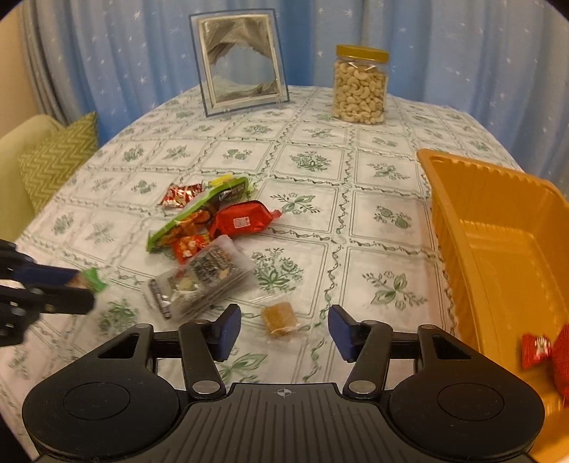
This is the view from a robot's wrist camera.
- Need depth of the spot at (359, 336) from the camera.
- ~9.2 cm.
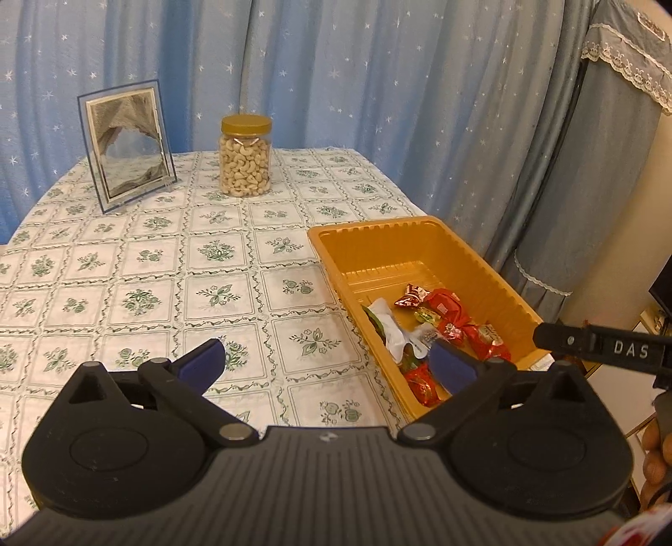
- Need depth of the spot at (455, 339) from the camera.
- ~33.4 cm.
